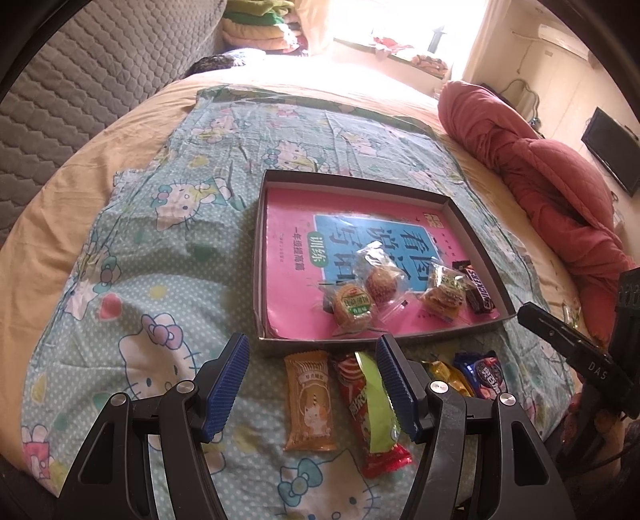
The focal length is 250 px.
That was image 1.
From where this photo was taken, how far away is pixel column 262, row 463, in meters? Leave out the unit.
0.133
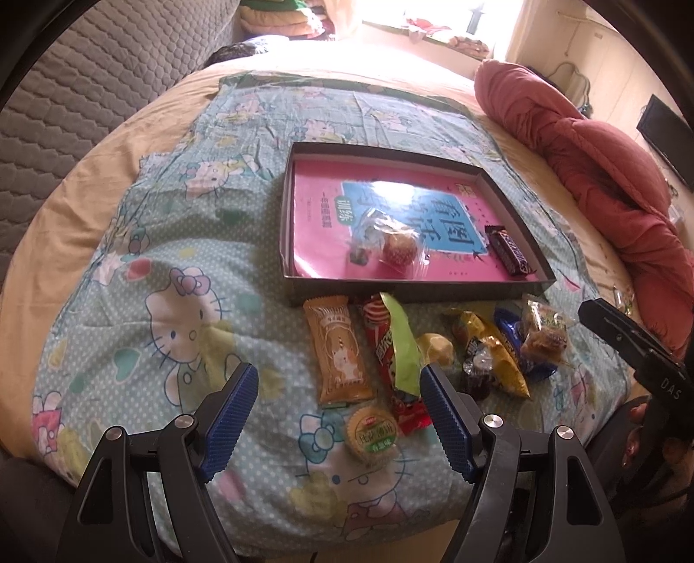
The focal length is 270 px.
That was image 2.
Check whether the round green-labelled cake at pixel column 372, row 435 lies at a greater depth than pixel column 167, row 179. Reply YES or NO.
NO
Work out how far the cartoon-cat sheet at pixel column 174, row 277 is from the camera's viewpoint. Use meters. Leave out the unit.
0.188
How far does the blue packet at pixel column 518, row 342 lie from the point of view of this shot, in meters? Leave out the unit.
0.203
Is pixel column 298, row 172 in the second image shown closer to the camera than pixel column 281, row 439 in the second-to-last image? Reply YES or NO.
NO
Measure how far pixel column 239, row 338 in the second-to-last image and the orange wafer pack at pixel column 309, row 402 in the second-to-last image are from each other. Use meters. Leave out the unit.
0.083
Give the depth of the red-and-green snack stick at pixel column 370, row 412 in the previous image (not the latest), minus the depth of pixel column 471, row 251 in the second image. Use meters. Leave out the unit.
-0.142
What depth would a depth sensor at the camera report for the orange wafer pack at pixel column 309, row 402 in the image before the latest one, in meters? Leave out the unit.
0.156
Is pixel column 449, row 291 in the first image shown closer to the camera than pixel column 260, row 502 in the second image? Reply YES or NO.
NO
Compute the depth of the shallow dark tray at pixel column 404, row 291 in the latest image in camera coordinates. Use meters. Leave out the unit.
0.212
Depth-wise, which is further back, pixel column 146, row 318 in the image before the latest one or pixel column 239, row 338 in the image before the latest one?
pixel column 146, row 318 in the image before the latest one
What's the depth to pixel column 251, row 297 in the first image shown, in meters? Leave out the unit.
0.224
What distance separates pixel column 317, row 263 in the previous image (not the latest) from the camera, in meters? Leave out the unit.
0.253
